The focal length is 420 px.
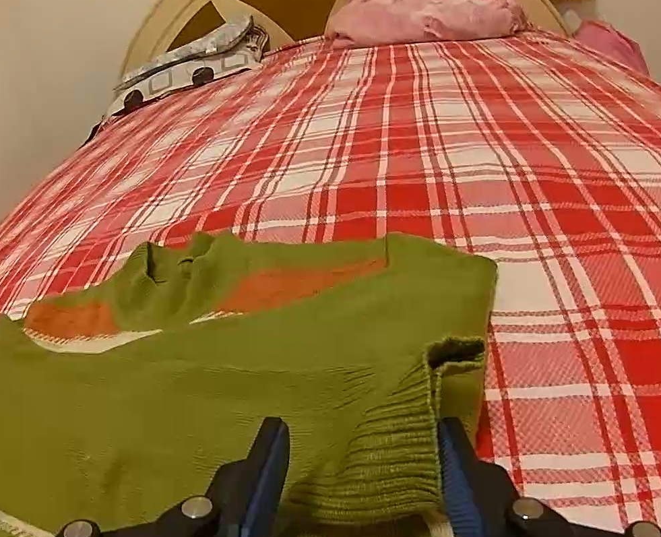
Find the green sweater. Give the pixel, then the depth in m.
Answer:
[193,395], 0.201 m

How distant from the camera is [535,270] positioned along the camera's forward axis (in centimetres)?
23.6

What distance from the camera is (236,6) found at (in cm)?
135.8

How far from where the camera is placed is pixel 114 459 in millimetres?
176

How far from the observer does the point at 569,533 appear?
0.184ft

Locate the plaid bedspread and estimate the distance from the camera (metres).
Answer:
(624,232), 0.239 metres

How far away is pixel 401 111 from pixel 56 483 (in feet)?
1.73

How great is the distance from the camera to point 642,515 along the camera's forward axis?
0.11 metres

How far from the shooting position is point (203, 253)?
0.32m

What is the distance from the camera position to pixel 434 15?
3.110 ft

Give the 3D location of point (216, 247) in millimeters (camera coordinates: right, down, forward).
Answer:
(-90, -18, 318)

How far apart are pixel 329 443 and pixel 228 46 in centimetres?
140.0

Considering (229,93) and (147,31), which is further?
(147,31)

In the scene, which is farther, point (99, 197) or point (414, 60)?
point (414, 60)

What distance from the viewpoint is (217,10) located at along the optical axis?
1371 mm

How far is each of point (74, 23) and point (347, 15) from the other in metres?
1.35

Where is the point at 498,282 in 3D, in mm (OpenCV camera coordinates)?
(102, 7, 237)

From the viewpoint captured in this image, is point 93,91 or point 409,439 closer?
point 409,439

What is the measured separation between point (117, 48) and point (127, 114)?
557mm
